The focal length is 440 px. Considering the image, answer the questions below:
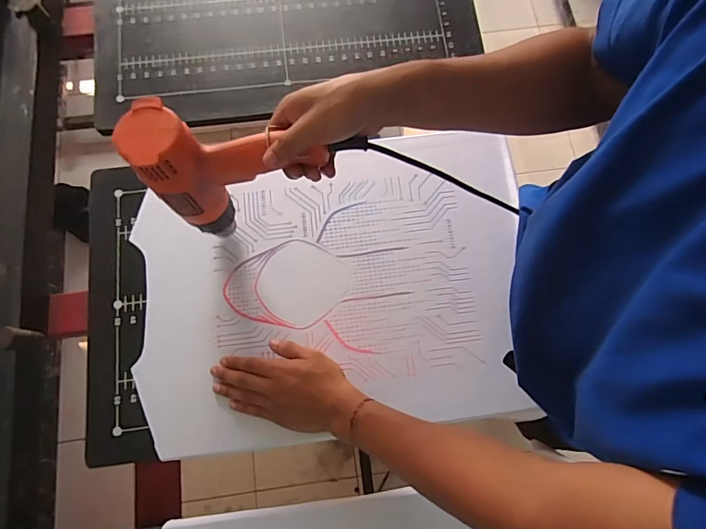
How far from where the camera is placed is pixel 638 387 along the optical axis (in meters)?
0.278

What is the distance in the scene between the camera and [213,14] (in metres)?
0.724

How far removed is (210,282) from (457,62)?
1.313ft

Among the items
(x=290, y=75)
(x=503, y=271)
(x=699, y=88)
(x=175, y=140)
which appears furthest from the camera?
(x=290, y=75)

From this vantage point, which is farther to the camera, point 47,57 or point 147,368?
point 47,57

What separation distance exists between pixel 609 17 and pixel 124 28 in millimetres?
695

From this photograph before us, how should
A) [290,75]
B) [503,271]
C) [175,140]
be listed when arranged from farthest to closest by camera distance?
[290,75] > [503,271] > [175,140]

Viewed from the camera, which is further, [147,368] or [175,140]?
[147,368]

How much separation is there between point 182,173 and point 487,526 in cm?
40.5

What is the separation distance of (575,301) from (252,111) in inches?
20.79

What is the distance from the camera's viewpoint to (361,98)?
392mm

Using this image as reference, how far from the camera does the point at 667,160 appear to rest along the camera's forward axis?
0.273 m

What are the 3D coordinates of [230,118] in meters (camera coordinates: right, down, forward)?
(-0.185, -0.219, 0.678)

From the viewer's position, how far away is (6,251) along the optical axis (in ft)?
2.026

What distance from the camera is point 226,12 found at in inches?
28.58

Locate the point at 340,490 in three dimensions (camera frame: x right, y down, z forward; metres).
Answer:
(-0.038, 0.698, 1.330)

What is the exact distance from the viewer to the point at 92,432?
54.6 centimetres

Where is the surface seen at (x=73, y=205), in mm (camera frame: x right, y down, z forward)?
(-968, -201, 1556)

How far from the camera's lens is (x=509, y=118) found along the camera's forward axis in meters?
0.449

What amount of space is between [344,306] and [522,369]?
236mm

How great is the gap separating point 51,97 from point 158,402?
51.0 centimetres

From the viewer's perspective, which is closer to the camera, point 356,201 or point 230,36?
point 356,201

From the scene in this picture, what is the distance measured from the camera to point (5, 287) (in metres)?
0.599
